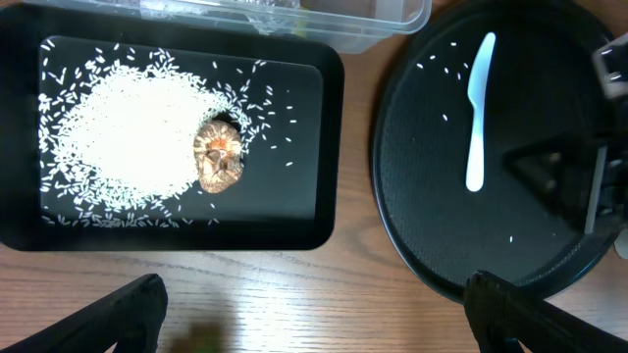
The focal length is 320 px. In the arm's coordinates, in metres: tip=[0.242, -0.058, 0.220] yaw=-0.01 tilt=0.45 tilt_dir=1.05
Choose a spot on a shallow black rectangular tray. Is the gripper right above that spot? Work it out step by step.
Shallow black rectangular tray: pixel (276, 209)
Spot straight below the gripper: (262, 194)
Error right in the image ≈ 0.014 m
Error up in the image ≈ -0.015 m
Image right, in the arm's axes = (cos(yaw), sin(yaw)) = (cos(-0.01), sin(-0.01)) = (1.000, -0.010)
Image up, in the arm's axes = (-sin(yaw), cos(yaw)) = (0.010, 1.000)
Move = error right × image right + error up × image up = 0.014 × (1.000, -0.010) + (-0.015) × (0.010, 1.000) = (0.014, -0.015) m
New position = tip + move = (0.242, -0.058) + (0.014, -0.015) = (0.256, -0.073) m
Length of the move = √(0.014² + (-0.015)²) = 0.021 m
Lined up (within 0.02 m)? 0.021 ≥ 0.02, so no
